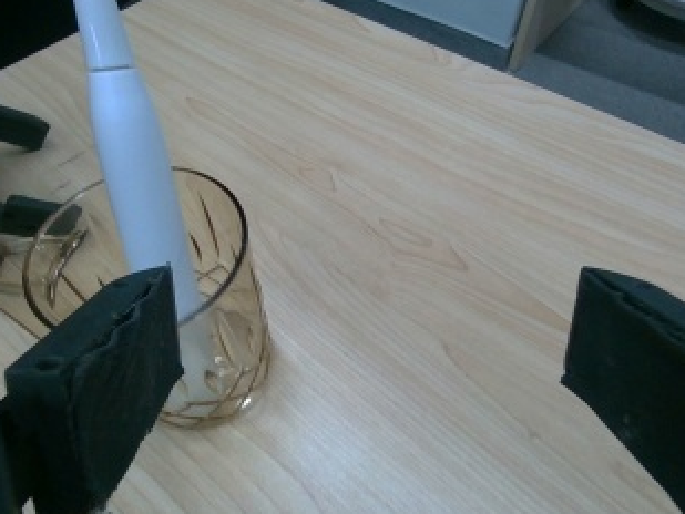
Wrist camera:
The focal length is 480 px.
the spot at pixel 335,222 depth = 30.2cm
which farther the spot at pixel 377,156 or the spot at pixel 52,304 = The spot at pixel 377,156
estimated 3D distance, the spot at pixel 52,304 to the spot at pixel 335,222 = 17.0cm
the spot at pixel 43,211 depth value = 26.9cm
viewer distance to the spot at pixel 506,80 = 38.7cm
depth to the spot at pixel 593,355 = 8.8cm
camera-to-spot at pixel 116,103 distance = 15.6cm
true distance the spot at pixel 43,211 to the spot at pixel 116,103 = 14.9cm
